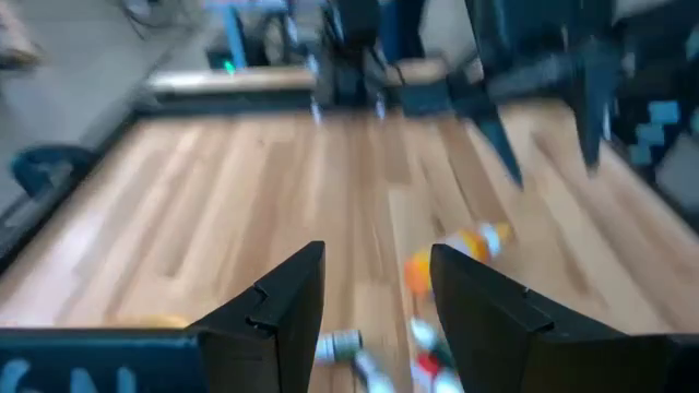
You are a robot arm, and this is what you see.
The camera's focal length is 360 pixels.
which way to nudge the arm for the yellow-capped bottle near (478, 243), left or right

right

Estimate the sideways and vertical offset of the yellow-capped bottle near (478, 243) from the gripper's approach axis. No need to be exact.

right by 0.11 meters, down by 0.10 meters

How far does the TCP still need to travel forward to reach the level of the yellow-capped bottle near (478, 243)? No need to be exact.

roughly 0.21 meters

